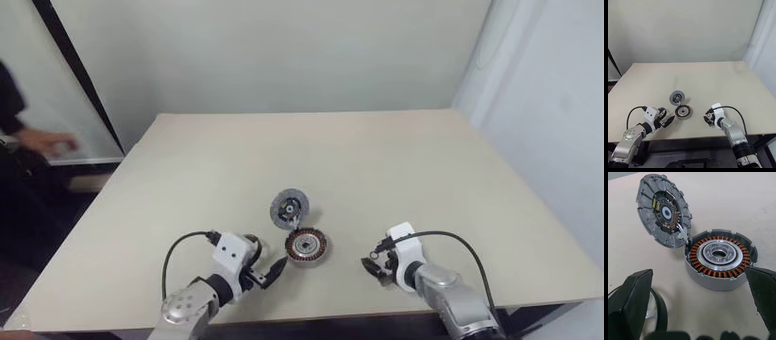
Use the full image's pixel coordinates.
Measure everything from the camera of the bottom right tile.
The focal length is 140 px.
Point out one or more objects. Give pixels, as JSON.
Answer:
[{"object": "spoked rotor", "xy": [653, 309]}]

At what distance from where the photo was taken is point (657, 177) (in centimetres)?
15.5

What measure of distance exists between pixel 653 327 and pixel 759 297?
10.3cm

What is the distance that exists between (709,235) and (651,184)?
0.331 feet

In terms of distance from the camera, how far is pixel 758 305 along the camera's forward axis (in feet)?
0.288

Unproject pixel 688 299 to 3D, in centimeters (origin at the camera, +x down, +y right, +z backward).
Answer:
(5.0, -0.3, -15.7)

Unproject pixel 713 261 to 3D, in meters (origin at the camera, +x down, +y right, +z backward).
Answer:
(0.007, 0.025, -0.164)

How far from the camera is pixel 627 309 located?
59 mm

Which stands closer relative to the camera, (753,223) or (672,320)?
(672,320)

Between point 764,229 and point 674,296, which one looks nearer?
point 674,296

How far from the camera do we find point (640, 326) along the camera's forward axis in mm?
74

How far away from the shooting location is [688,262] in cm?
17.7

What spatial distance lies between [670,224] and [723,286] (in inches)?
3.72

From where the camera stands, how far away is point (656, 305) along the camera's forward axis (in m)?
0.115

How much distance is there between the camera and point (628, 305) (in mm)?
60

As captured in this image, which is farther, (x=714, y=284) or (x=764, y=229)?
(x=764, y=229)

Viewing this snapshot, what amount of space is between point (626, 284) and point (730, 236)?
16.1 centimetres

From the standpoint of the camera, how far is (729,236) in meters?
0.199
